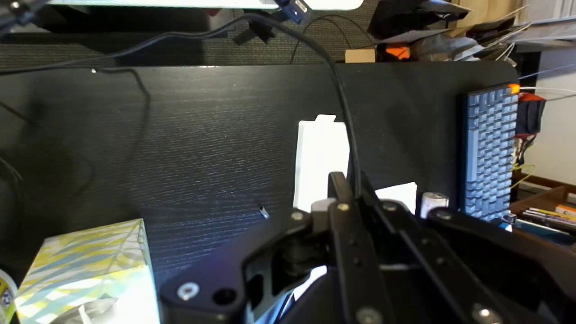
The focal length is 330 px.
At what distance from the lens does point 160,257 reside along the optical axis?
0.476 meters

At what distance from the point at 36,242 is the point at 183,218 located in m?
0.174

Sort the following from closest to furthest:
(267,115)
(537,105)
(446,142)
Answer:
(267,115)
(446,142)
(537,105)

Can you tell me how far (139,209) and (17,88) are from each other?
19.5cm

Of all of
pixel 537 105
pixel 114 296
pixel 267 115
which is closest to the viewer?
pixel 114 296

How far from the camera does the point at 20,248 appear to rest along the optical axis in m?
0.398

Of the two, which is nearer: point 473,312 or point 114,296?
point 473,312

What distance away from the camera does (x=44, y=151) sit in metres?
0.389

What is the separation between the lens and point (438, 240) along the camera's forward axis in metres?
0.100

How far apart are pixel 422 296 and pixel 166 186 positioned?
0.426 m

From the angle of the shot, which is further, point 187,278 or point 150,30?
point 150,30

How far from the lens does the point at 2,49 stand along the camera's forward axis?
86.4cm

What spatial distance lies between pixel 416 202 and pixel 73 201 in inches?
23.95

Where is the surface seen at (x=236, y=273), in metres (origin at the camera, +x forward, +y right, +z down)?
(0.092, -0.015, 0.031)

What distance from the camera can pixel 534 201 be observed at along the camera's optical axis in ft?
5.359

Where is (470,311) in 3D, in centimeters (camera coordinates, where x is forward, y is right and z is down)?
(7.1, 3.9, 3.2)

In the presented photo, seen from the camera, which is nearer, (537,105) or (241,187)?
(241,187)

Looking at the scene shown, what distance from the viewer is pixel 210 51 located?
1125 millimetres

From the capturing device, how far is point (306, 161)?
21.55 inches

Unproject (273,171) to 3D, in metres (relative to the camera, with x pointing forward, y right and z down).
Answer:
(0.528, -0.027, 0.014)

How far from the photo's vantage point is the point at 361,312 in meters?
0.070

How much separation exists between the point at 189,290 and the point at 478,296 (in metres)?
0.070

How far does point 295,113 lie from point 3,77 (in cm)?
36.0
